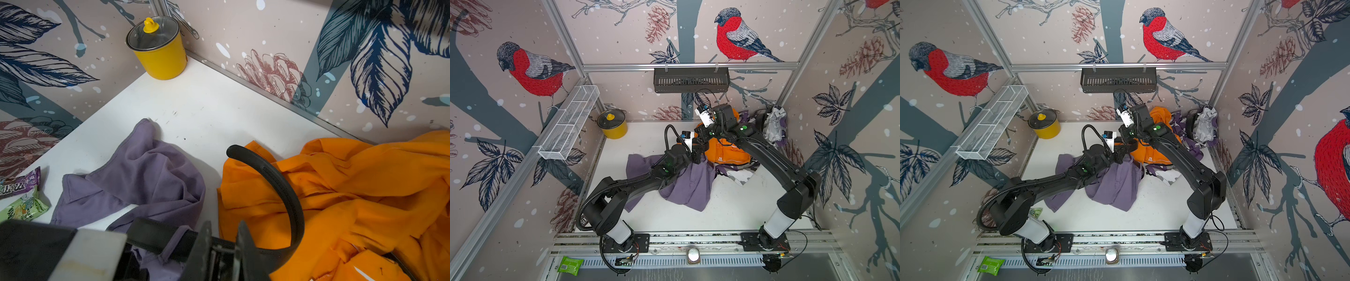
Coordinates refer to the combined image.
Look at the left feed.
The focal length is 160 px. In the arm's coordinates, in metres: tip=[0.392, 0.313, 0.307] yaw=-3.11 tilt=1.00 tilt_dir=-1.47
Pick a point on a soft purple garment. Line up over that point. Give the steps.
Soft purple garment: pixel (151, 174)
Going straight down, the gripper lands at: (237, 236)
Gap right in the image ≈ -0.200 m
Gap up in the image ≈ 0.116 m
Image right, in the arm's axes = (cos(yaw), sin(yaw)) = (cos(-3.11), sin(-3.11)) = (-1.000, -0.032)
Image up, in the arm's axes = (-sin(yaw), cos(yaw)) = (0.032, -1.000)
Move = gap right × image right + gap up × image up = -0.200 × (-1.000, -0.032) + 0.116 × (0.032, -1.000) = (0.204, -0.110) m
New position = tip + move = (0.392, 0.313) + (0.204, -0.110) = (0.596, 0.203) m
Distance to move = √(0.204² + (-0.110)²) = 0.232 m
Lined up before the move (within 0.02 m)? 0.232 ≥ 0.02, so no
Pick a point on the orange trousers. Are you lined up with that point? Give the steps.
Orange trousers: pixel (353, 194)
Going straight down, the gripper lands at: (237, 236)
Gap right in the image ≈ 0.223 m
Gap up in the image ≈ 0.065 m
Image right, in the arm's axes = (cos(yaw), sin(yaw)) = (cos(-3.11), sin(-3.11)) = (-1.000, -0.032)
Image up, in the arm's axes = (-sin(yaw), cos(yaw)) = (0.032, -1.000)
Move = gap right × image right + gap up × image up = 0.223 × (-1.000, -0.032) + 0.065 × (0.032, -1.000) = (-0.221, -0.072) m
New position = tip + move = (0.392, 0.313) + (-0.221, -0.072) = (0.171, 0.241) m
Distance to move = √((-0.221)² + (-0.072)²) = 0.232 m
Lined up (within 0.02 m)? 0.232 ≥ 0.02, so no
